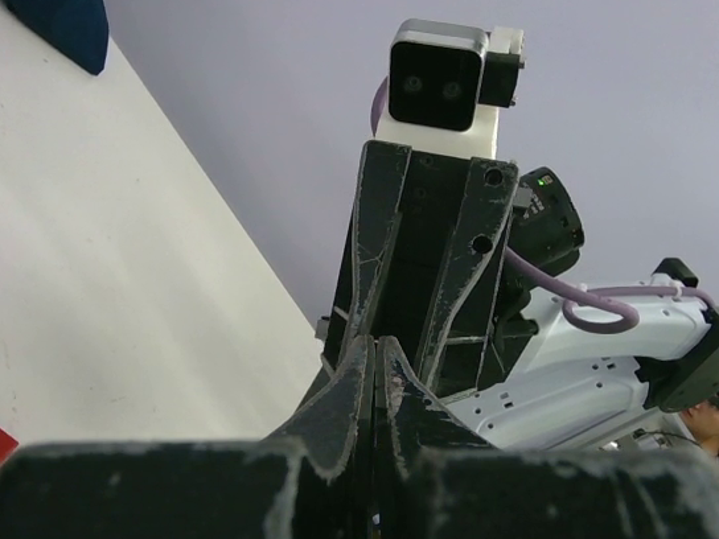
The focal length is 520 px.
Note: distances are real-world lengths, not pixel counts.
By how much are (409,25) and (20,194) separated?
1.124ft

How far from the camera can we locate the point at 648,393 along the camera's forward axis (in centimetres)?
46.1

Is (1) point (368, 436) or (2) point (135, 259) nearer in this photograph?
(1) point (368, 436)

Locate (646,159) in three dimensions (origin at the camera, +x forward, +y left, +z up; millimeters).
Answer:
(683, -391, 150)

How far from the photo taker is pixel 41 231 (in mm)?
410

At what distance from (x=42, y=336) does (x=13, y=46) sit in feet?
1.072

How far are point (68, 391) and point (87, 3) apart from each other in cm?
44.9

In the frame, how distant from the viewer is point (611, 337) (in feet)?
1.299

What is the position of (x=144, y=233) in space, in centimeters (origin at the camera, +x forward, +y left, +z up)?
(52.9, 21.6, 3.6)

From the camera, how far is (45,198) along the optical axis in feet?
1.426

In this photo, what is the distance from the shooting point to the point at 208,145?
0.789 metres

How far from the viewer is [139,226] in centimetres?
52.8

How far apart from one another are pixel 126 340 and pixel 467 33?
347 mm

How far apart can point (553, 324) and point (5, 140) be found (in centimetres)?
45.7

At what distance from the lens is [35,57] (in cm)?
53.7

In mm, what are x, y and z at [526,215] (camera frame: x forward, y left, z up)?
(295, -97, 31)

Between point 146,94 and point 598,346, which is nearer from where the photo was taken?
point 598,346

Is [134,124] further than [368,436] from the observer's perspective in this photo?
Yes

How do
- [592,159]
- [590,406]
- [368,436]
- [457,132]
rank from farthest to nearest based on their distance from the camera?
[592,159], [590,406], [457,132], [368,436]

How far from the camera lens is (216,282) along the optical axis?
597 millimetres

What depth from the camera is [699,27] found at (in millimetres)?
634

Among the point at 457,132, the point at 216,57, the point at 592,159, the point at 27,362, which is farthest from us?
the point at 216,57

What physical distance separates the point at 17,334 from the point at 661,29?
0.764 metres
